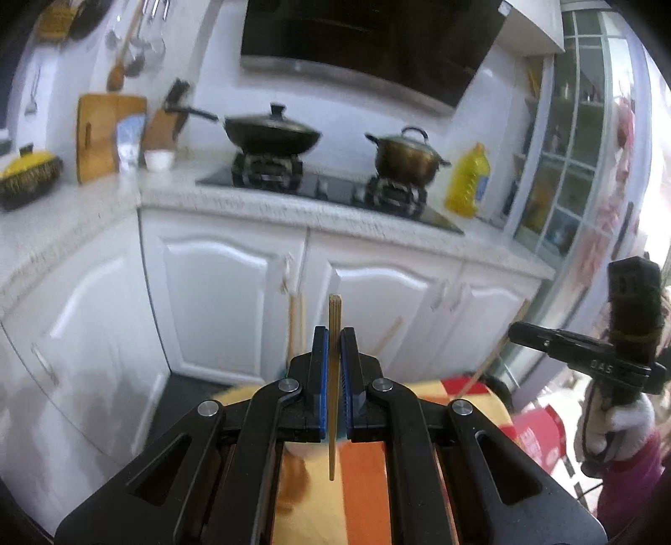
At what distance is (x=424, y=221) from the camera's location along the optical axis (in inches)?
27.53

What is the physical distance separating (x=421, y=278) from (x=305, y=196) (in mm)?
383

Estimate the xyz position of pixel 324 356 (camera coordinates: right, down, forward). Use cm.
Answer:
(-0.3, 3.1, 9.6)

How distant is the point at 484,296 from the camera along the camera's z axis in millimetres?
753

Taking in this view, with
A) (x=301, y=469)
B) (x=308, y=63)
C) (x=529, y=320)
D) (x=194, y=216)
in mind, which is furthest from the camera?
(x=529, y=320)

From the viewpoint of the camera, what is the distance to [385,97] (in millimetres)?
912

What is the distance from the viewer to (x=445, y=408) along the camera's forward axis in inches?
2.72

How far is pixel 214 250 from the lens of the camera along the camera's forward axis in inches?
23.42

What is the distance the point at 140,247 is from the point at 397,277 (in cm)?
71.2

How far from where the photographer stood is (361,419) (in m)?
0.068

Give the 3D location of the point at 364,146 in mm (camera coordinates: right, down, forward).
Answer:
(141, -557, 1024)

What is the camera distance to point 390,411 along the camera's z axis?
6.8cm

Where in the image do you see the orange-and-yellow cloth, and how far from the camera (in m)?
(365, 494), 0.284 m

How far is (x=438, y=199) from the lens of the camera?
1150 millimetres

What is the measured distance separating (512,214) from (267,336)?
1.177 metres

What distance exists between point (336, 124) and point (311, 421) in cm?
112.5

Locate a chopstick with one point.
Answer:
(334,318)

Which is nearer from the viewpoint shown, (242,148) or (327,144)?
(242,148)

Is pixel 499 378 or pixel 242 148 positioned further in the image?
pixel 499 378
